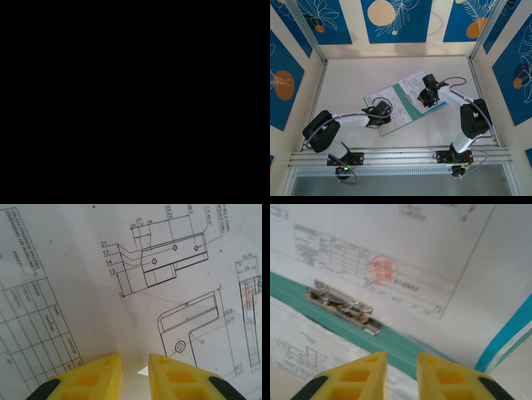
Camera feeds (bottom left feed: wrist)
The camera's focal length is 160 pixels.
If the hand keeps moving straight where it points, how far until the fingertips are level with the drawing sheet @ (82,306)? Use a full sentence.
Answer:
Moving straight along its axis, the tool tip reaches the level of the drawing sheet @ (82,306) after 0.005m.
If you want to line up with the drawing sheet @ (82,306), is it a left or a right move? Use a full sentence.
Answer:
Relative to my fingers, the drawing sheet @ (82,306) is on my left.
